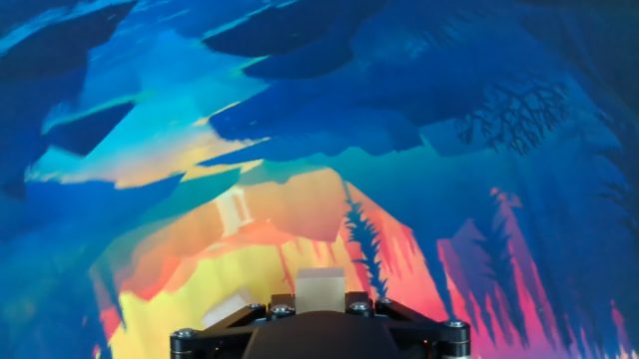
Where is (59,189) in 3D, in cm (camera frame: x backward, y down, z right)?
(-31.3, 0.3, -18.2)

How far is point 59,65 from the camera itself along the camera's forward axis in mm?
310

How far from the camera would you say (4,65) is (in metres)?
0.310

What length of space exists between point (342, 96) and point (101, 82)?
6.53 inches

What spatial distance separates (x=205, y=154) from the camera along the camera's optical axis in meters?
0.311

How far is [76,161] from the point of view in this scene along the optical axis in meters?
0.312

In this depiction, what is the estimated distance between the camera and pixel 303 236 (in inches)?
12.34

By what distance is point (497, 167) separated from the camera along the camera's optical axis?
310 millimetres

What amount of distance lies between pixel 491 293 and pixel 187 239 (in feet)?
0.703

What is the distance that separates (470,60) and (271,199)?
0.546ft

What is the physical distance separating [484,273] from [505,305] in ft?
0.087

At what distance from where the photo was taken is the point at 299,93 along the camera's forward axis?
30.9 cm

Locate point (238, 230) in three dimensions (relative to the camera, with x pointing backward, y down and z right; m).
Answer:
(-0.313, 0.031, -0.059)

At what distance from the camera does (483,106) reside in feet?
1.011

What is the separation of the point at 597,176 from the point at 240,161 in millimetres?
246

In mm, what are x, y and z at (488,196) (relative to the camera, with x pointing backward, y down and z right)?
(-310, 7, 114)

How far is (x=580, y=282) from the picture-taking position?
0.313 metres

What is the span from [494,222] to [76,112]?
298 mm
